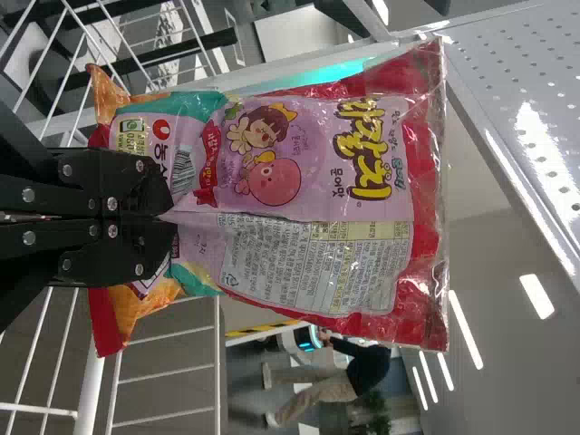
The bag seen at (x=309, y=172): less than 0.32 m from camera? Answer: yes
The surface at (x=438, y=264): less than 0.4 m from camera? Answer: yes
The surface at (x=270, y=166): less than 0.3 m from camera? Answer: yes
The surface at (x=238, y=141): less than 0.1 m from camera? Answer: no
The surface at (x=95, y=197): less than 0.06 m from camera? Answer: no
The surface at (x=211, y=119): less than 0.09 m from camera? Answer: no
